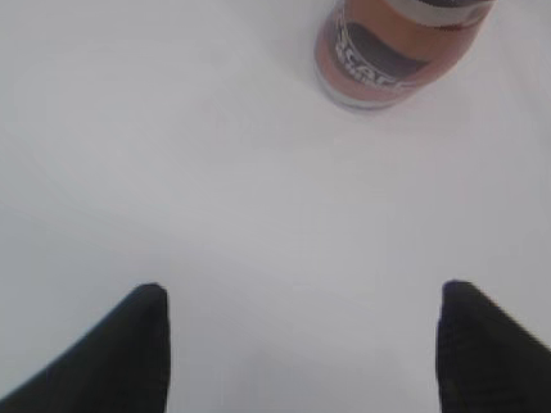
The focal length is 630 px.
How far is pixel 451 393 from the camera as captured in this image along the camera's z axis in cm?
11.2

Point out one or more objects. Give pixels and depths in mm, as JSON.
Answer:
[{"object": "coffee", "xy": [423, 18], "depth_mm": 217}]

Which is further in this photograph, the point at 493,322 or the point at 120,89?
the point at 120,89

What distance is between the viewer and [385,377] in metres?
0.315

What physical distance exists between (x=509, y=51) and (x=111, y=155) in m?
0.217

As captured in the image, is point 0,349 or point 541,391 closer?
point 541,391

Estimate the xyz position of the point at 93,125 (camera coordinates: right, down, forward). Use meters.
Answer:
(-0.086, -0.039, 0.301)

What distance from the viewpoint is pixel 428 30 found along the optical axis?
0.729 ft

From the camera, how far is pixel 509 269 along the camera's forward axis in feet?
1.079

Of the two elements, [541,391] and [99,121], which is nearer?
[541,391]

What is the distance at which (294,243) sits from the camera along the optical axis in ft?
1.023

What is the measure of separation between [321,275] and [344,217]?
0.031m

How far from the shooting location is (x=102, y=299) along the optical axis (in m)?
0.296

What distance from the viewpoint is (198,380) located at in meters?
0.301

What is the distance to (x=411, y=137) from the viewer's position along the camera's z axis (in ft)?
1.067

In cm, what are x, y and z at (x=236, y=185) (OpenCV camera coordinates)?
(-1.9, -1.0, 30.9)

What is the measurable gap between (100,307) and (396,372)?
0.476ft

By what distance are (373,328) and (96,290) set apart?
5.24 inches
